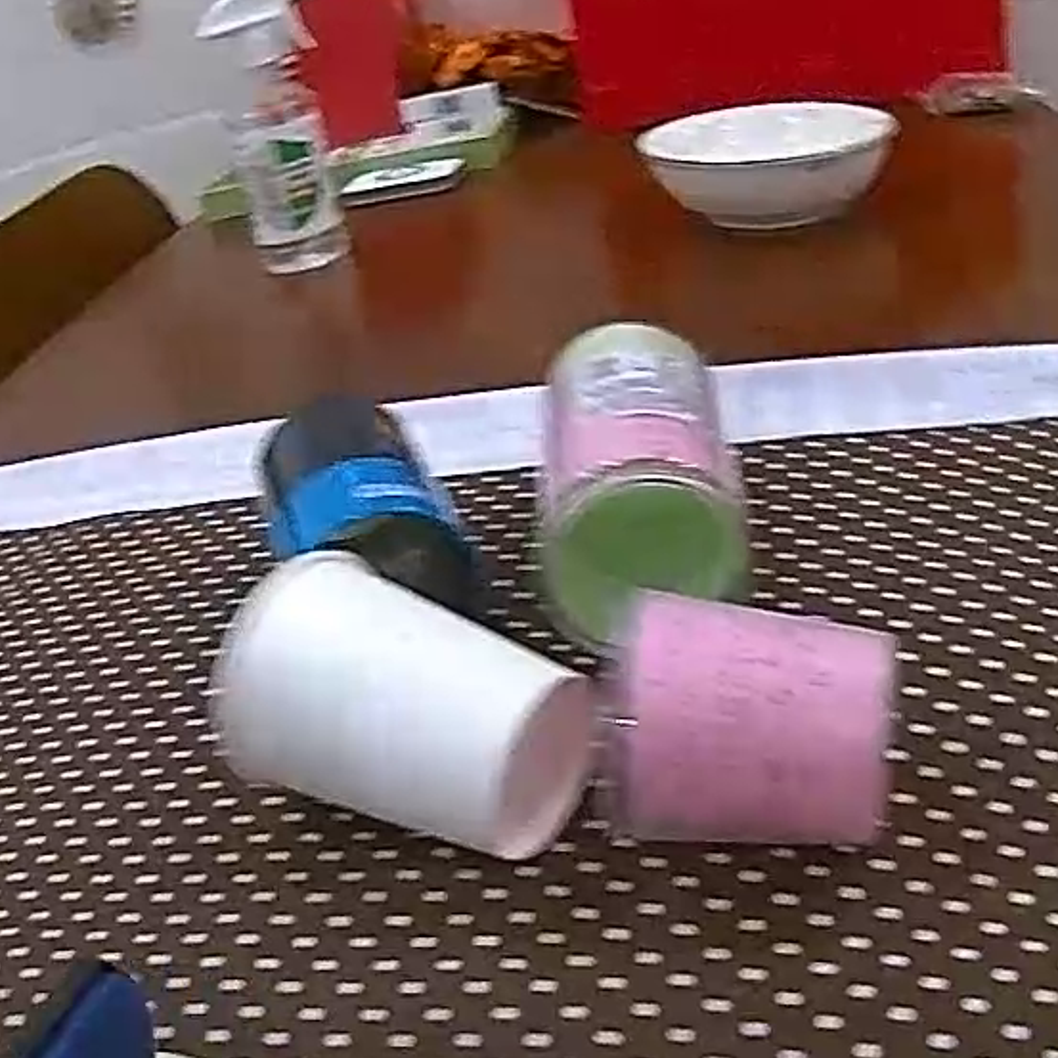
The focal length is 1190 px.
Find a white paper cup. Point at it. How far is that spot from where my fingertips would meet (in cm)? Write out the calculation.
Where the fingertips would meet: at (636, 957), depth ≈ 12.9 cm
White paper cup: at (358, 695), depth ≈ 31.2 cm
Ahead = object depth − fingertip depth = 31.2 − 12.9 = 18.3 cm
Right of the fingertips ≈ -7.3 cm
Down from the fingertips ≈ -1.9 cm
Distance = √(ahead² + right² + down²) = √(18.3² + (-7.3)² + (-1.9)²) = 19.8 cm
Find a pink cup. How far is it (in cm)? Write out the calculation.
Location: (752, 720)
Edge pixels: (611, 713), (892, 729)
Span in the image = √((892 − 611)² + (729 − 713)²) = 281 px
Physical span ≈ 6.9 cm
Distance = focal length × physical span ÷ span in the image = 1190 × 6.9 ÷ 281 = 29.2 cm
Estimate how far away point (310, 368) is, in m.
0.661
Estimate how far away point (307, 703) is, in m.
0.315
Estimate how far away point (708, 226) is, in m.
0.761
